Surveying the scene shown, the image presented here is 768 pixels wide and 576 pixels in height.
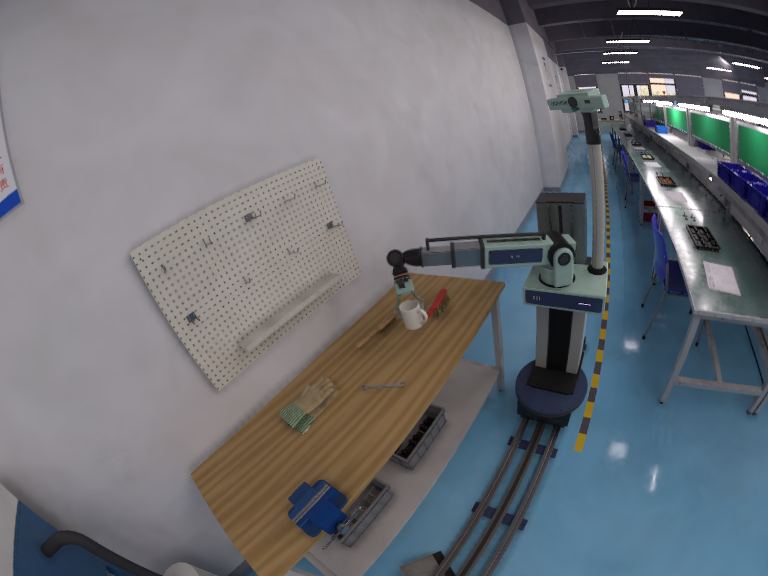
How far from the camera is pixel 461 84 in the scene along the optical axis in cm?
229.6

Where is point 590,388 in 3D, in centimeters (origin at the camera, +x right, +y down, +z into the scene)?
(133.1, 64.8, 158.5)

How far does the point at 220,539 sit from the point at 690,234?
334.1 centimetres

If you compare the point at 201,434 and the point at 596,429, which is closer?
the point at 201,434

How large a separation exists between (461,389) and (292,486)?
117.9cm

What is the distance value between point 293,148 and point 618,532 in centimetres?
235.9

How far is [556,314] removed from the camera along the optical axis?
1.364 meters

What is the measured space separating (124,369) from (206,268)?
0.483 m

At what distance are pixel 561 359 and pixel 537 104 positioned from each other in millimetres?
4714

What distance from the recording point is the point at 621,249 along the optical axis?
2.712 m

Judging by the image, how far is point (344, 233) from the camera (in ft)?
4.784

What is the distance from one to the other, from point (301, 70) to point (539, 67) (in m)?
4.775

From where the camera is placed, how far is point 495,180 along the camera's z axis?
9.776ft

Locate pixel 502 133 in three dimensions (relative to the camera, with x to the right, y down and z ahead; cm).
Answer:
(140.6, -183.3, 312.2)

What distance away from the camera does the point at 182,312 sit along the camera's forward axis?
91.0 centimetres

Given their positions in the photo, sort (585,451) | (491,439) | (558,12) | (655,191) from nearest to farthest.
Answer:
(585,451) → (491,439) → (655,191) → (558,12)

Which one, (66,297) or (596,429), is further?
(596,429)

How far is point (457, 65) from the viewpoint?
222.8 centimetres

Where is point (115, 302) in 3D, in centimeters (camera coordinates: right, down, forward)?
(-88.6, 4.8, 73.4)

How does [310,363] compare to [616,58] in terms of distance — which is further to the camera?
[616,58]

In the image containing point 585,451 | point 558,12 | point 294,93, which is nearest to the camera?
point 294,93

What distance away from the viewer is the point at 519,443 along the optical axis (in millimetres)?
1450

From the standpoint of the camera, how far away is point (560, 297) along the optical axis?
106.0 centimetres
